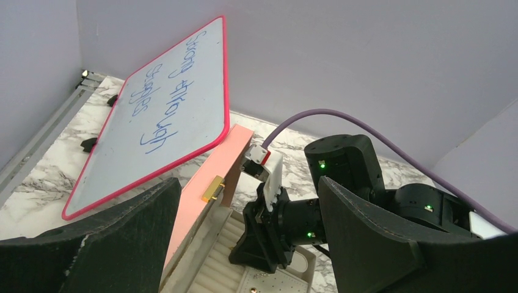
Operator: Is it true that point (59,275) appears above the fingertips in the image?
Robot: No.
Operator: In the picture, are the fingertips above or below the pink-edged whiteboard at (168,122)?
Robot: Below.
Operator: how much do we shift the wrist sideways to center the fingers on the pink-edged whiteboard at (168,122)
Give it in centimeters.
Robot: 13.1cm left.
